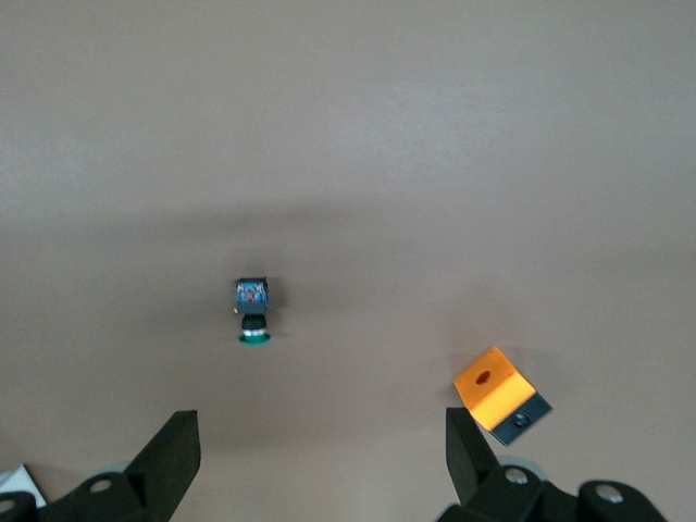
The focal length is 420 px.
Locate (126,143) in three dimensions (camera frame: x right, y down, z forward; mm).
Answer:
(-256, -137, 478)

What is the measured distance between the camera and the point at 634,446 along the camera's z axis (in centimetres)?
56.8

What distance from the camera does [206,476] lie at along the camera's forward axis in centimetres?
57.5

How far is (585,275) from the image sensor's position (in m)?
0.514

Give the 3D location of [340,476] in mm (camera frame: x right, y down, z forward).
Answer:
(-13, 295, 577)

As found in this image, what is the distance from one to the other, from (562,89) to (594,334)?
301mm

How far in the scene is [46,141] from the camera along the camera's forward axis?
47.8 cm

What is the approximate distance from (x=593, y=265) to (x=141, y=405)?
60.2 cm

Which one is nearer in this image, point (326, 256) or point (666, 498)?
point (326, 256)

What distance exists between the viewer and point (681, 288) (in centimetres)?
51.8

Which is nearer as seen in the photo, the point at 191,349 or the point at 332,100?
the point at 332,100

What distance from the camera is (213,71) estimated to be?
46.2 centimetres

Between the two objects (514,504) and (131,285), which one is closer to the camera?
(514,504)

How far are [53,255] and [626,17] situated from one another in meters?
0.709

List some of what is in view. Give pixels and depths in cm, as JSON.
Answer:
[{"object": "button", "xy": [252, 309], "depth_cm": 49.5}, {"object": "orange block", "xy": [497, 394], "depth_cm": 46.7}]

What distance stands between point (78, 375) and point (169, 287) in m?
0.176

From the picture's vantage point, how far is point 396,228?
501 mm

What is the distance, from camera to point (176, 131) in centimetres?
47.6
